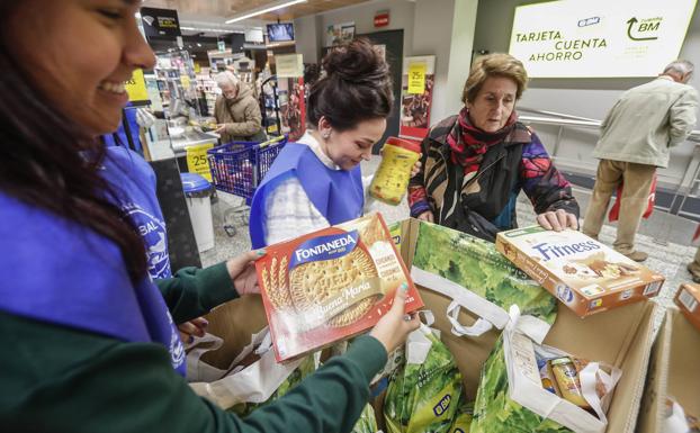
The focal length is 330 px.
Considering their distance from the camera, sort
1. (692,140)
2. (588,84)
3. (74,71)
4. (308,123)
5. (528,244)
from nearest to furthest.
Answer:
(74,71), (528,244), (308,123), (692,140), (588,84)

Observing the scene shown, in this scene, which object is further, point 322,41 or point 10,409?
point 322,41

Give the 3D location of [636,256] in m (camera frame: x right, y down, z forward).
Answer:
(2.60, 0.37, 2.97)

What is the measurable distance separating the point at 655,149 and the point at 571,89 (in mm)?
2269

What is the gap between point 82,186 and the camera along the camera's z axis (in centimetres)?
40

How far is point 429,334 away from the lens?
3.48 feet

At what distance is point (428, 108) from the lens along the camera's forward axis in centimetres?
537

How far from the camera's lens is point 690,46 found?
3.73m

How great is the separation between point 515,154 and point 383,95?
682mm

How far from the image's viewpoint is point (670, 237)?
11.0 feet

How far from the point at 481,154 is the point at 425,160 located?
0.90ft

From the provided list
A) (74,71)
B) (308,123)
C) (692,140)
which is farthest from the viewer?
(692,140)

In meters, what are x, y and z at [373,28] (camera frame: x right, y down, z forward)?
(0.43, -3.48, 6.07)

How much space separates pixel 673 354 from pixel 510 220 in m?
0.79

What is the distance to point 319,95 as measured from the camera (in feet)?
3.76

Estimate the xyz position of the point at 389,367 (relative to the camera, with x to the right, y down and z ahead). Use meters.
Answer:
(0.13, 0.49, 1.06)

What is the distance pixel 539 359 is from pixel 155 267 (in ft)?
4.07

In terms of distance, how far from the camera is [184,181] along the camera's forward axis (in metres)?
2.86

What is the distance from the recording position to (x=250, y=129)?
4.11 meters

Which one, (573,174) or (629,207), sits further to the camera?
(573,174)

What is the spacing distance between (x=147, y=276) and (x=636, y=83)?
5.67 m

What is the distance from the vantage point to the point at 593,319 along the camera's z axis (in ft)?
2.73
